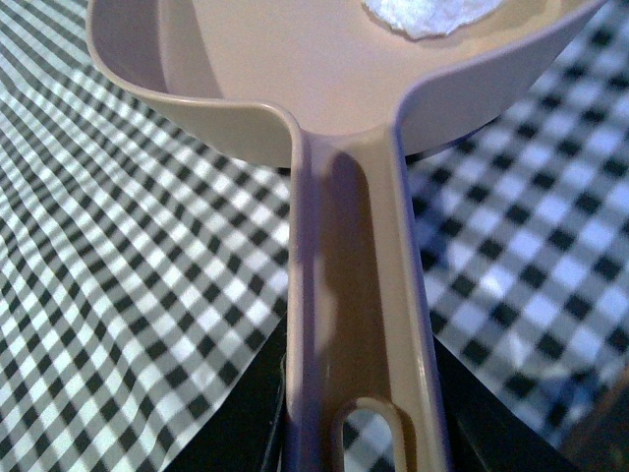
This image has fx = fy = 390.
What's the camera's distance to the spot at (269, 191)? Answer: 22.8 cm.
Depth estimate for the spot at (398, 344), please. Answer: 8.2 cm.
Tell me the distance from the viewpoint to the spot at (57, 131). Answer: 33.9 cm.
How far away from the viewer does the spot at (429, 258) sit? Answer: 18.2 cm.
